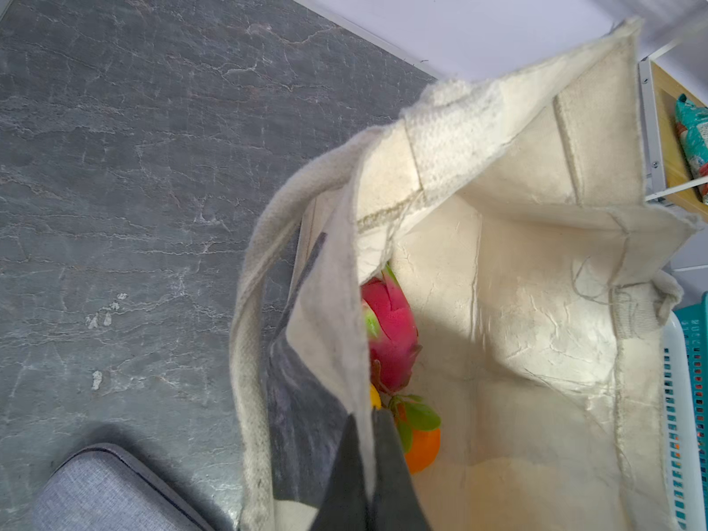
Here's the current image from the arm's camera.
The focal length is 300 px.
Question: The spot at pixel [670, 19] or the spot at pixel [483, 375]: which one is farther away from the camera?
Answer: the spot at pixel [670, 19]

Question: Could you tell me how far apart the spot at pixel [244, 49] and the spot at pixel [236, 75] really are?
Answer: 3.9 centimetres

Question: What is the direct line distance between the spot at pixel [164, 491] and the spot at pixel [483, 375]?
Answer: 31.9 centimetres

